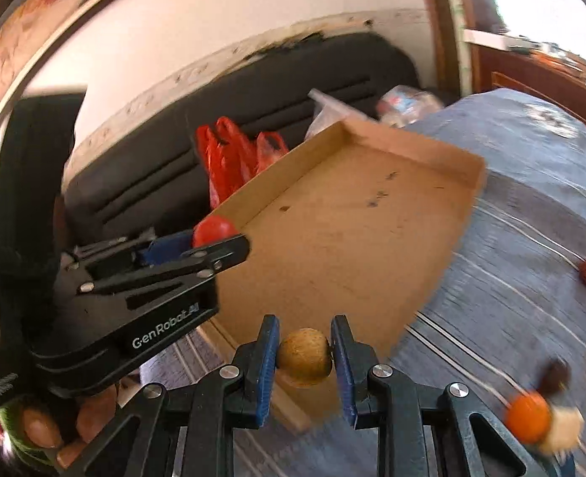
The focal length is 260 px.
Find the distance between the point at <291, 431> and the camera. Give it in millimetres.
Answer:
Approx. 141 millimetres.
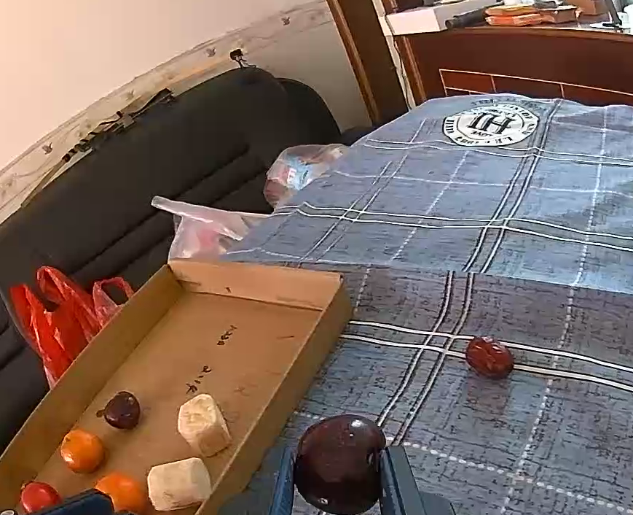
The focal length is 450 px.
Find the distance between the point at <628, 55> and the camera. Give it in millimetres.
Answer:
Approx. 575 millimetres.
